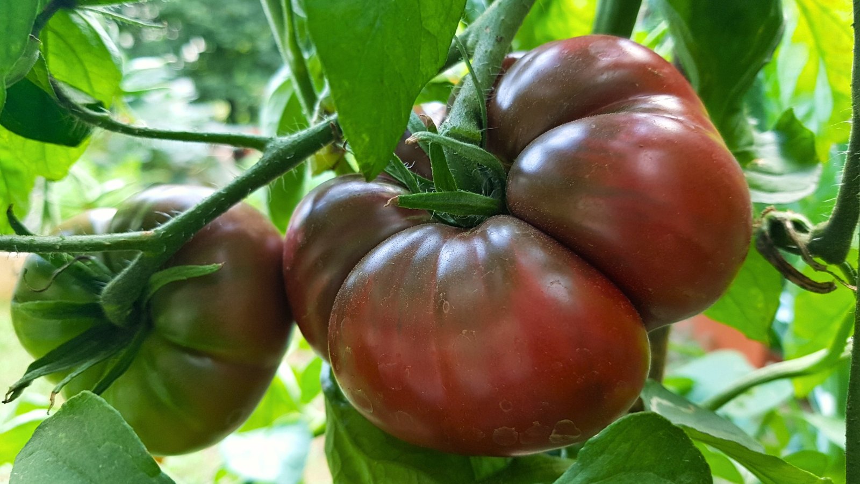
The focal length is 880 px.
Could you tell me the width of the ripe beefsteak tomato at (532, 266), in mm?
Roughly 102 millimetres
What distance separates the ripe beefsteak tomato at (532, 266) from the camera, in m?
Roughly 0.193 metres
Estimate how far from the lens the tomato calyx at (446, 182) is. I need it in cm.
Roughly 21.7 centimetres
